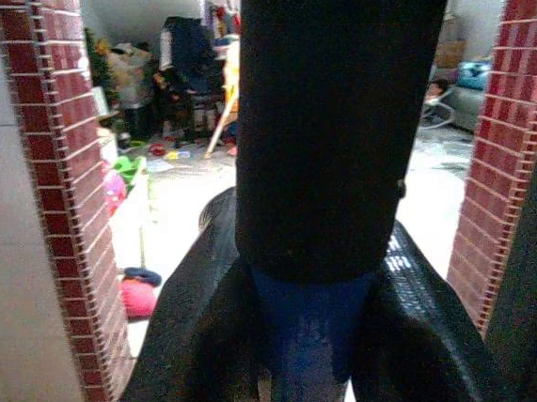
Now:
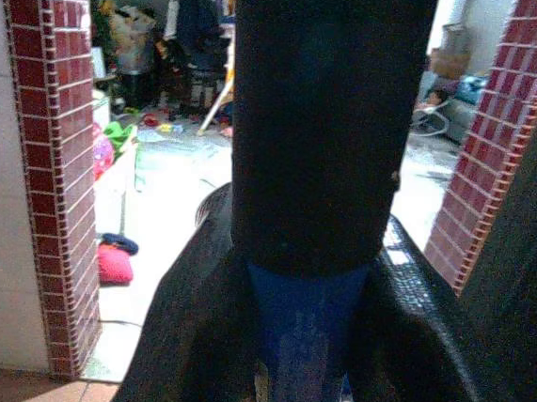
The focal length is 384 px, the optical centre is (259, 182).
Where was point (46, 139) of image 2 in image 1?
[58, 182]
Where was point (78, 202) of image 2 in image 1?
[96, 240]
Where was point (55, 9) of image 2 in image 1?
[53, 53]
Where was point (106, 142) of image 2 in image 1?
[117, 177]
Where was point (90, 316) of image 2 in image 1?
[121, 354]
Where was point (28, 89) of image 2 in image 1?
[35, 135]
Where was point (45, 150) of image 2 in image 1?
[58, 193]
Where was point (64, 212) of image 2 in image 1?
[84, 252]
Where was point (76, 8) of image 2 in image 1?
[73, 50]
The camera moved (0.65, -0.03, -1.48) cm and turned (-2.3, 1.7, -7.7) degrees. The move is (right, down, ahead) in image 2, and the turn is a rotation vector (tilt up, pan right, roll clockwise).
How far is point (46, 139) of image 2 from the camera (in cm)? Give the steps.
Same point in image 1: (58, 182)
Lens distortion: small
With the camera's turn undone = (58, 182) rotated by (2.3, -1.7, 7.7) degrees = (46, 138)
Parallax in y = 138 - 139 = -1 px, too small to triangulate
Estimated depth ≈ 70.1 cm
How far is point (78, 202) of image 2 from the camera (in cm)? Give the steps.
Same point in image 1: (96, 240)
Lens distortion: small
With the camera's turn undone = (96, 240) rotated by (2.3, -1.7, 7.7) degrees = (78, 202)
Parallax in x = 78 - 78 = 0 px, too small to triangulate
Estimated depth ≈ 82.9 cm
